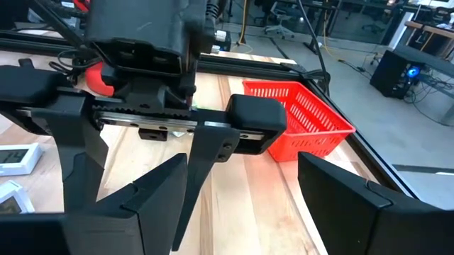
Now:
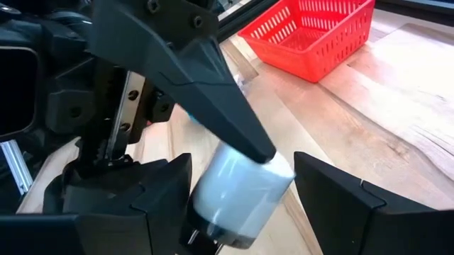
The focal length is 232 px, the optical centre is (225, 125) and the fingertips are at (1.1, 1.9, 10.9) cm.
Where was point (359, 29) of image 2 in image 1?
[327, 145]
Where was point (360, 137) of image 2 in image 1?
[287, 227]
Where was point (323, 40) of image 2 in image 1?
[303, 136]
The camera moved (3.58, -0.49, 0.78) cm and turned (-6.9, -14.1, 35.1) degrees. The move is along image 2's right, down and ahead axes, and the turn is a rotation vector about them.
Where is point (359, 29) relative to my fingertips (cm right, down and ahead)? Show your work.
Match in image 1: (327, 145)
Lens distortion: small
Corrected for the turn = (327, 145) rotated by (6.9, 14.1, -35.1) degrees = (386, 28)
Parallax in x = 386 − 359 = 27 px
Pixels from centre = 386 − 225 = 161 px
Depth = (focal length × move right − pixels from centre × move ahead) ÷ parallax = (232 × 3.58 − 161 × 0.78) ÷ 27 = (830.56 − 125.58) ÷ 27 = 704.98 ÷ 27 = 26.1 cm
Right of the camera ≈ 15.2 cm
Down from the camera ≈ -11.0 cm
From the fingertips = (right, down, depth) − fingertips = (15.2, -11.0, 26.1) − (1.1, 1.9, 10.9) = (14.1, -12.9, 15.2) cm
Would closing now pinch that exact spot? no
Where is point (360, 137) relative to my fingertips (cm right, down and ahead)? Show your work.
Match in image 1: (287, 227)
Lens distortion: small
Corrected for the turn = (287, 227) rotated by (6.9, 14.1, -35.1) degrees = (393, 131)
Parallax in x = 393 − 360 = 33 px
Pixels from centre = 393 − 225 = 168 px
Depth = (focal length × move right − pixels from centre × move ahead) ÷ parallax = (232 × 3.58 − 168 × 0.78) ÷ 33 = (830.56 − 131.04) ÷ 33 = 699.52 ÷ 33 = 21.2 cm
Right of the camera = (x − centre x) × depth ÷ focal length = (360 − 225) × 21.2 ÷ 232 = 12.3 cm
Down from the camera = (y − centre y) × depth ÷ focal length = (137 − 125) × 21.2 ÷ 232 = 1.1 cm
From the fingertips = (right, down, depth) − fingertips = (12.3, 1.1, 21.2) − (1.1, 1.9, 10.9) = (11.2, -0.8, 10.3) cm
Would closing now pinch that exact spot? no
